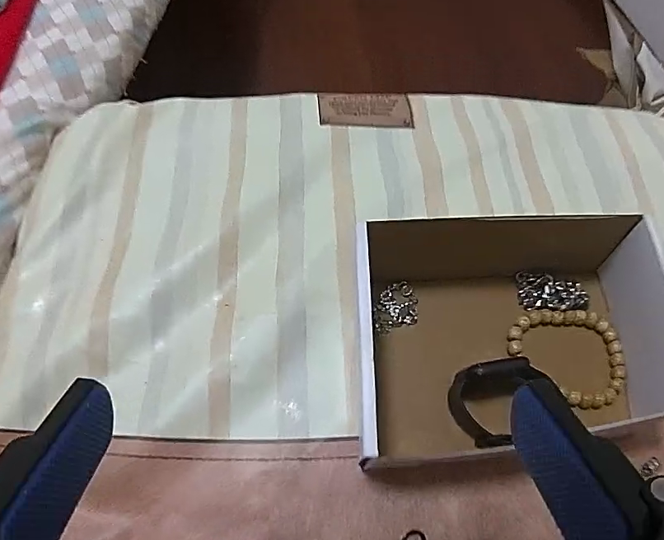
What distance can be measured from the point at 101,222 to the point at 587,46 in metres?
1.299

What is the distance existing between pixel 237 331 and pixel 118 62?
1.116 feet

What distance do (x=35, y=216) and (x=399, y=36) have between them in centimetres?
102.4

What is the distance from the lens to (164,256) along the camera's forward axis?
326 millimetres

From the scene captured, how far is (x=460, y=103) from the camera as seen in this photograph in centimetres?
39.3

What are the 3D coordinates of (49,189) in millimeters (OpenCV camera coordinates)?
(-223, -61, 352)

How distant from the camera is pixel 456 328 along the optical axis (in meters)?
0.305

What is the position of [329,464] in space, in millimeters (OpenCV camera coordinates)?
(0, 109, 269)

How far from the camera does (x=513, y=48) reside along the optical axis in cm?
112.0

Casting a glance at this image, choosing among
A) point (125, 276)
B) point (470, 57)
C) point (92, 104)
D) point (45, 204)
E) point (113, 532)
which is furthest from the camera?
point (470, 57)

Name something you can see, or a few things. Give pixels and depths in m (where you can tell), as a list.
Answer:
- heavy silver chain (550,293)
- small silver chain (398,307)
- wooden bead bracelet (612,348)
- black wristband (476,381): 0.262 m

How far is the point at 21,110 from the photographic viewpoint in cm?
36.8

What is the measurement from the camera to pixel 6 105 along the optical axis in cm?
36.5

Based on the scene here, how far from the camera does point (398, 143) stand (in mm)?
372

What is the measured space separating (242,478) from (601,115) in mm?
401

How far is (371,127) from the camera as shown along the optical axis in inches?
14.91

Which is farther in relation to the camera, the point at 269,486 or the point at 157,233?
the point at 157,233

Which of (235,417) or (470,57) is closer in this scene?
(235,417)
